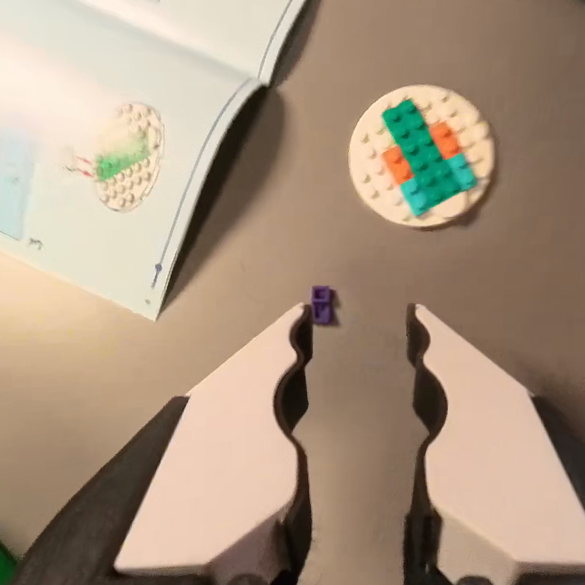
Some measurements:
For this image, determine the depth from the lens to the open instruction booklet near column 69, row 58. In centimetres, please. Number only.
21.7

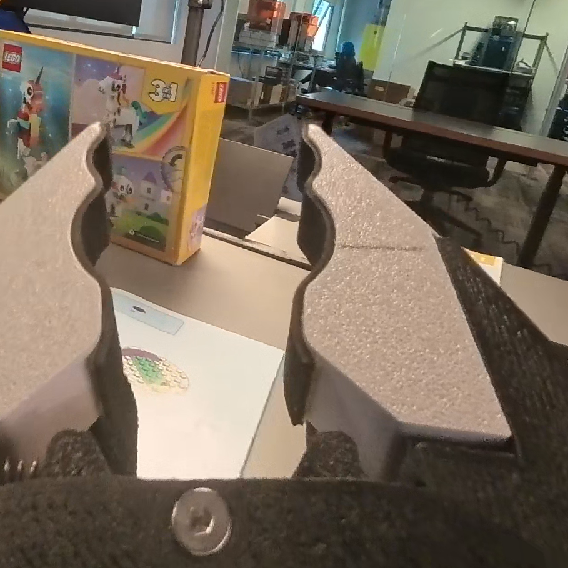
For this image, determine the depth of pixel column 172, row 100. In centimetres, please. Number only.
31.8

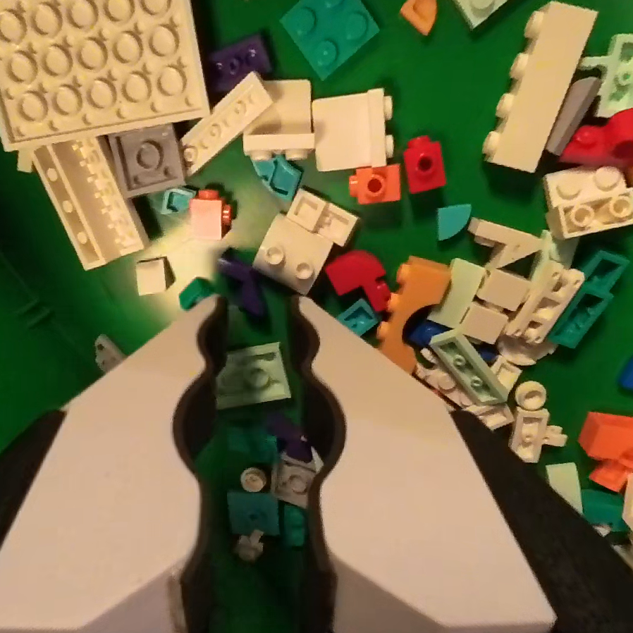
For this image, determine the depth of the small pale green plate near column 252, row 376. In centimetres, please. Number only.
16.0

